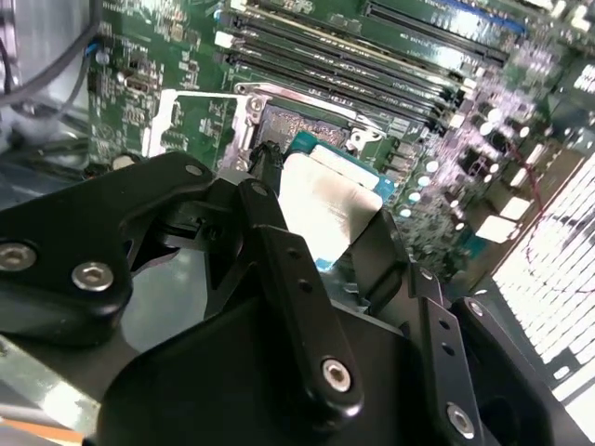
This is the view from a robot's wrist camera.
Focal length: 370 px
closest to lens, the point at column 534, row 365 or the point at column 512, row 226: the point at column 534, row 365
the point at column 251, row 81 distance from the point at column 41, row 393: 21 cm
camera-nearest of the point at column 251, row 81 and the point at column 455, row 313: the point at column 455, row 313
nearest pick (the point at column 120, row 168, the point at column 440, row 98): the point at column 120, row 168
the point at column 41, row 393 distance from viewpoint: 6 cm
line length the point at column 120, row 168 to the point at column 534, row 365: 24 cm
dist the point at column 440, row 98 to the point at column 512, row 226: 10 cm
